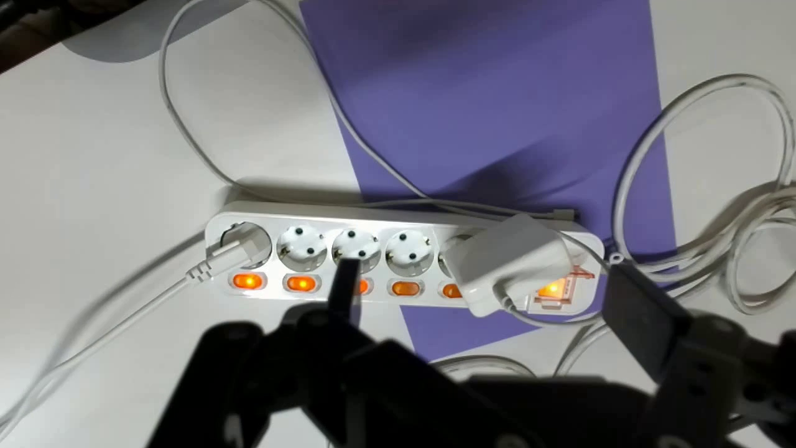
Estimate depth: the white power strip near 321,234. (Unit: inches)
That's 13.9in.
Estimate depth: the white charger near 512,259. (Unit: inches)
That's 11.5in.
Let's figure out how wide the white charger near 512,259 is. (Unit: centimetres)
I'd estimate 7.2cm.
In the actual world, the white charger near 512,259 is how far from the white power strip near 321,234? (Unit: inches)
Somewhere around 5.8in.
